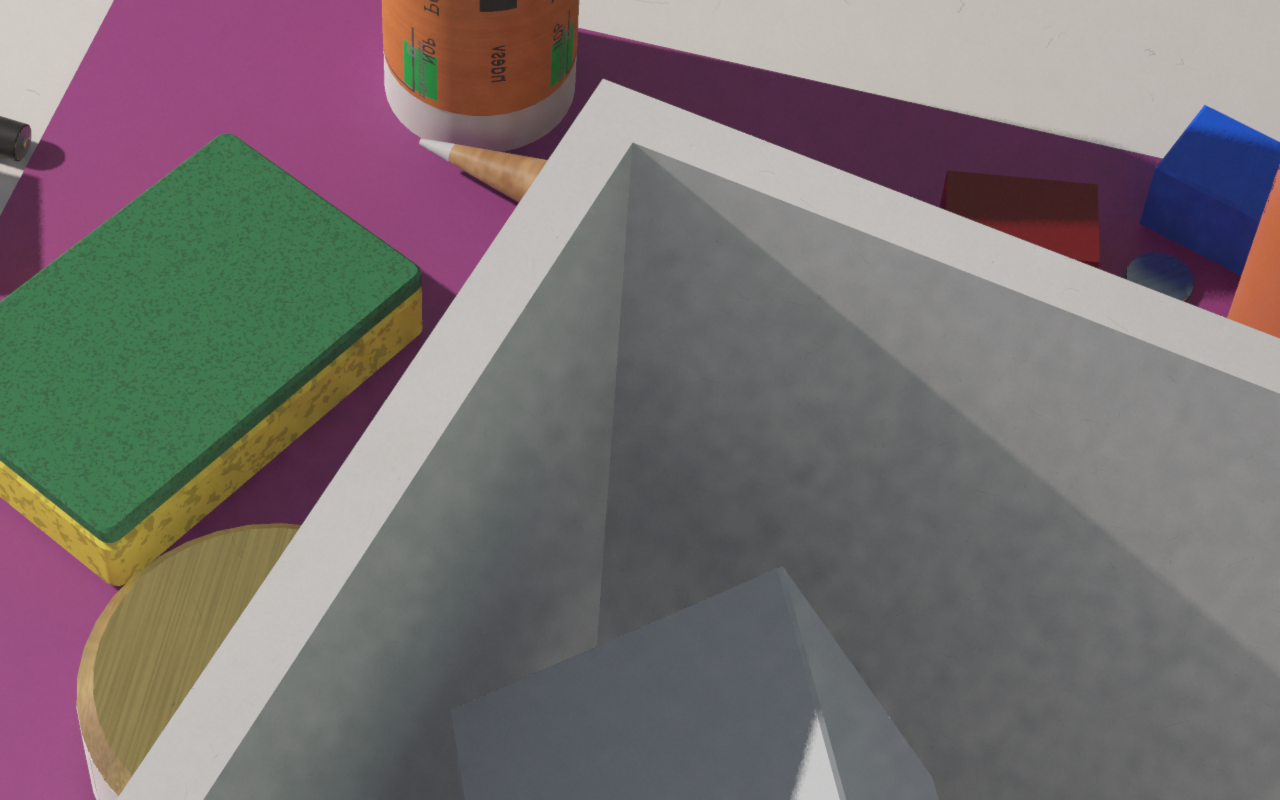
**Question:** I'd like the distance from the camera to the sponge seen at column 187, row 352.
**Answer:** Estimated at 70.1 centimetres.

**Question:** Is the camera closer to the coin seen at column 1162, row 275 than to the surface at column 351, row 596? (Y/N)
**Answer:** N

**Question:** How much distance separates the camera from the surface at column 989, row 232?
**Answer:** The surface at column 989, row 232 sits about 48.0 centimetres away.

